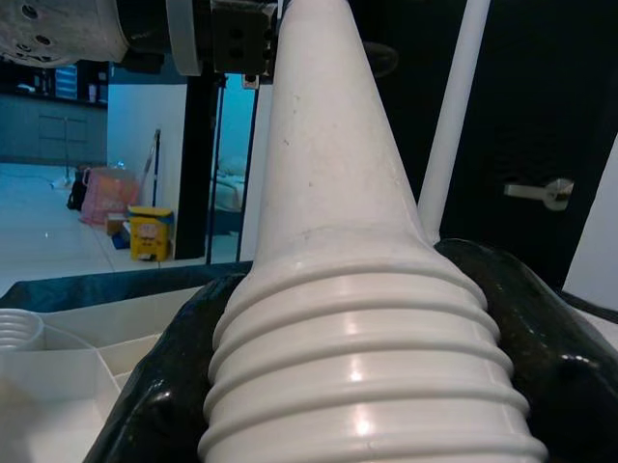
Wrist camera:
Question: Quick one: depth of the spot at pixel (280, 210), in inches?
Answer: 2.7 in or so.

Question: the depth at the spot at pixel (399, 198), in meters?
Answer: 0.071 m.

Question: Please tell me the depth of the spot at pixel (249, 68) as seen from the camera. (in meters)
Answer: The camera is 0.211 m from the spot at pixel (249, 68).

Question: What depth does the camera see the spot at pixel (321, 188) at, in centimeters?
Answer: 6.8 cm or so.

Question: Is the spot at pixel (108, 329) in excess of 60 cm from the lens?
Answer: no

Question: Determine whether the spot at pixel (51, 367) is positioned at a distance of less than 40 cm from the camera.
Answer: yes

